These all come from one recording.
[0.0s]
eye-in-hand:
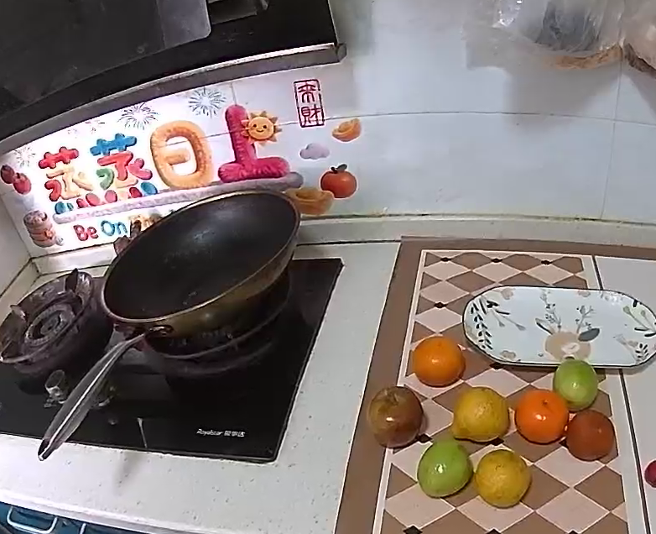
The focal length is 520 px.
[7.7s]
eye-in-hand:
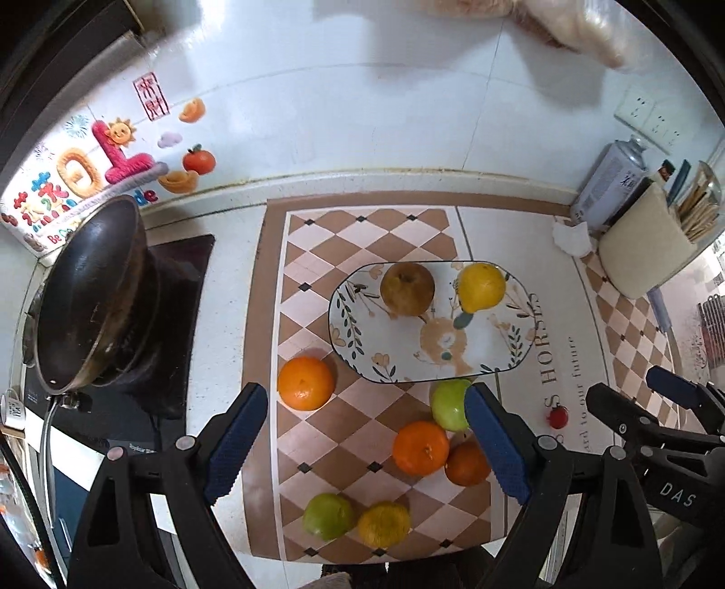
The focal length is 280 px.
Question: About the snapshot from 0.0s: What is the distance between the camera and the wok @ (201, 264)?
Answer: 839 mm

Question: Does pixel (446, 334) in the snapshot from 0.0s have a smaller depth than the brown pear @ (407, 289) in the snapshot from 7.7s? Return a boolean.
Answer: false

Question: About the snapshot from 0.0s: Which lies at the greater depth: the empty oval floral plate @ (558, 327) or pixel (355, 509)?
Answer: the empty oval floral plate @ (558, 327)

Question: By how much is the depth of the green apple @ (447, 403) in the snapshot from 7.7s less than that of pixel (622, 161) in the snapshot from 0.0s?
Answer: 455 mm

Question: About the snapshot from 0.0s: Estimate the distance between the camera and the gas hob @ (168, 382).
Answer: 737 mm

